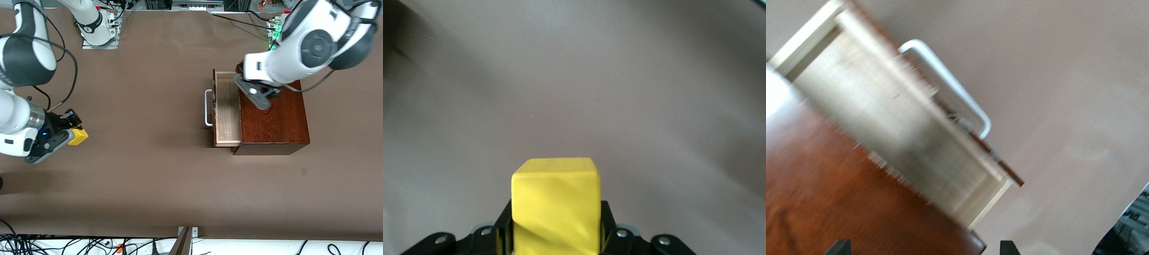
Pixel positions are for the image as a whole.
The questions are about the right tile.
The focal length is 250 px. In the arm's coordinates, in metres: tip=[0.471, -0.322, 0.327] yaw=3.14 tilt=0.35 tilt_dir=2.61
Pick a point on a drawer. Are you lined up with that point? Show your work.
Drawer: at (893, 128)
Where the gripper would land: (897, 179)
Gap right in the image ≈ 0.011 m
Gap up in the image ≈ 0.041 m
Image right, in the arm's axes = (cos(yaw), sin(yaw)) = (cos(3.14), sin(3.14)) = (-1.000, 0.002)
Image up, in the arm's axes = (-sin(yaw), cos(yaw)) = (-0.002, -1.000)
Move = gap right × image right + gap up × image up = 0.011 × (-1.000, 0.002) + 0.041 × (-0.002, -1.000) = (-0.011, -0.041) m
New position = tip + move = (0.471, -0.322) + (-0.011, -0.041) = (0.460, -0.363) m
Distance to move = √((-0.011)² + (-0.041)²) = 0.042 m
Lined up (within 0.02 m)? 0.042 ≥ 0.02, so no
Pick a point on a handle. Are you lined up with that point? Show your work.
Handle: at (955, 84)
Where the gripper would land: (897, 179)
Gap right in the image ≈ 0.100 m
Gap up in the image ≈ 0.099 m
Image right, in the arm's axes = (cos(yaw), sin(yaw)) = (cos(3.14), sin(3.14)) = (-1.000, 0.002)
Image up, in the arm's axes = (-sin(yaw), cos(yaw)) = (-0.002, -1.000)
Move = gap right × image right + gap up × image up = 0.100 × (-1.000, 0.002) + 0.099 × (-0.002, -1.000) = (-0.100, -0.099) m
New position = tip + move = (0.471, -0.322) + (-0.100, -0.099) = (0.371, -0.421) m
Distance to move = √((-0.100)² + (-0.099)²) = 0.141 m
Lined up (within 0.02 m)? 0.141 ≥ 0.02, so no
